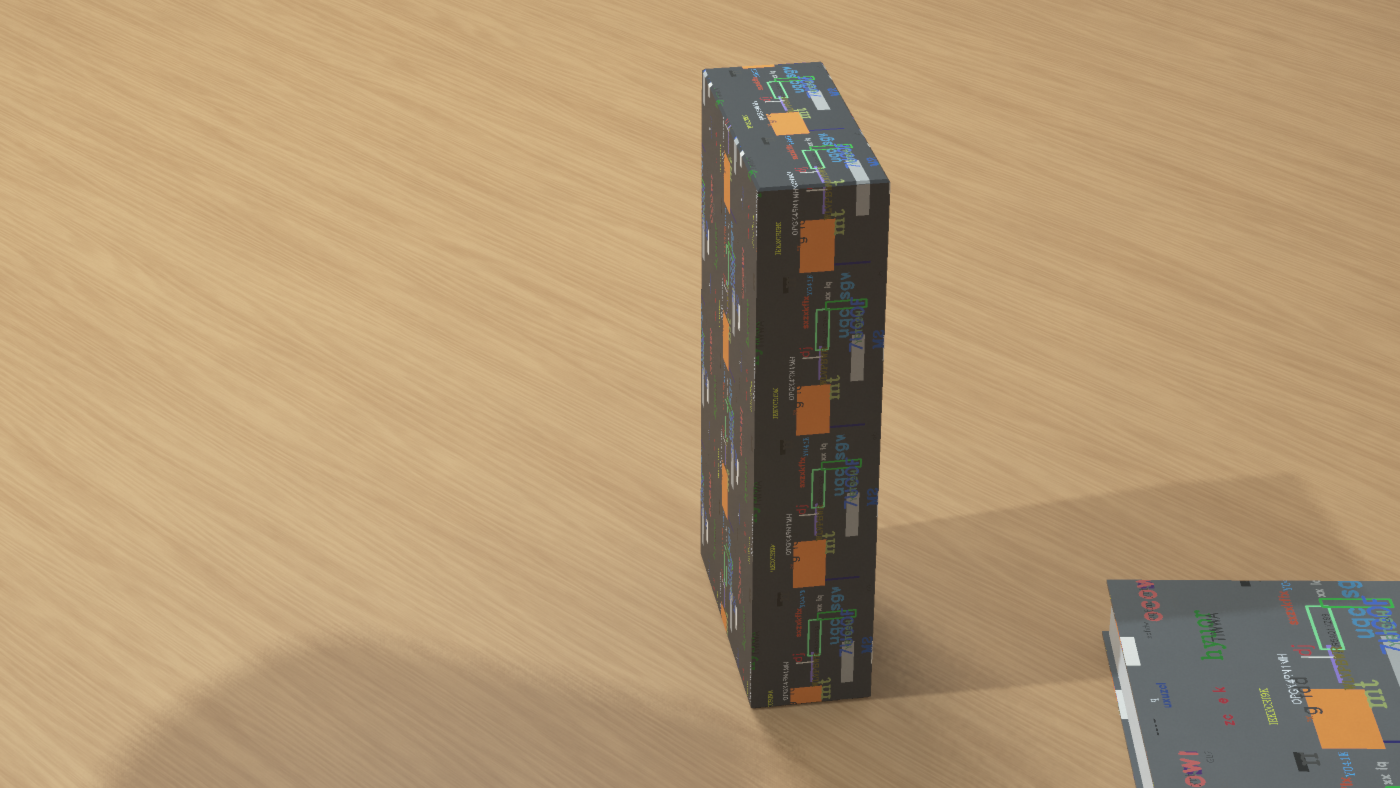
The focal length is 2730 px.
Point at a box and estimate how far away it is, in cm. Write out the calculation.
Pixel: (791, 378)
Edges: (796, 63), (796, 703)
Size in pixels = 703 - 63 = 640 px
Actual size ~ 19.4 cm
Depth = focal length * actual size / size in pixels = 2730 * 19.4 / 640 = 82.8 cm
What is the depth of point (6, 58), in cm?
130.4
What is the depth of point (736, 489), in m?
0.826
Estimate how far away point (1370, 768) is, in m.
0.772
